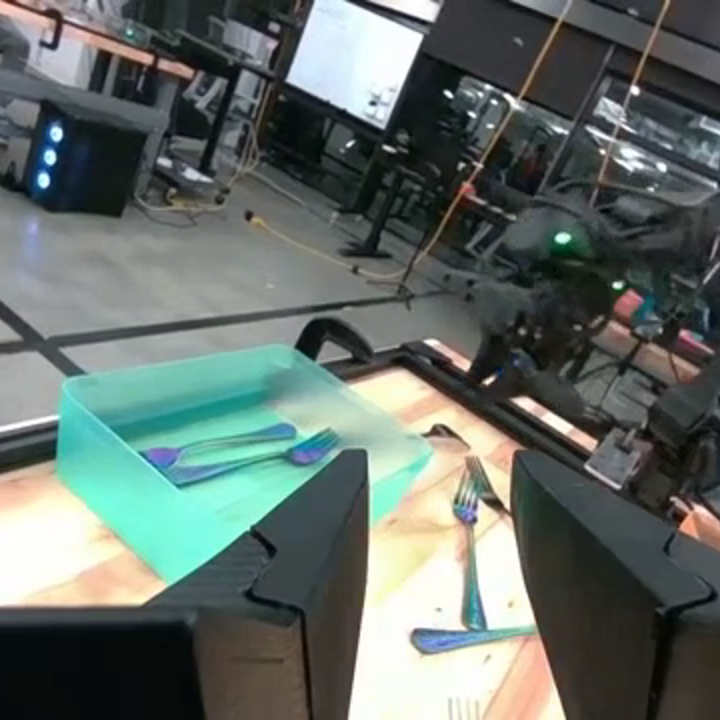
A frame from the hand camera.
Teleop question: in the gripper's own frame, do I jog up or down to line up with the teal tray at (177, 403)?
down

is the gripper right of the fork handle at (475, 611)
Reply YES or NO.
NO

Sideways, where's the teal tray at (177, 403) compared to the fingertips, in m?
0.175 meters left

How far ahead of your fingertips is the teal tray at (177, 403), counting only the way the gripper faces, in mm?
380 millimeters

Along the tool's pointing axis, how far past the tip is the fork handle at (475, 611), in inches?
11.7 inches

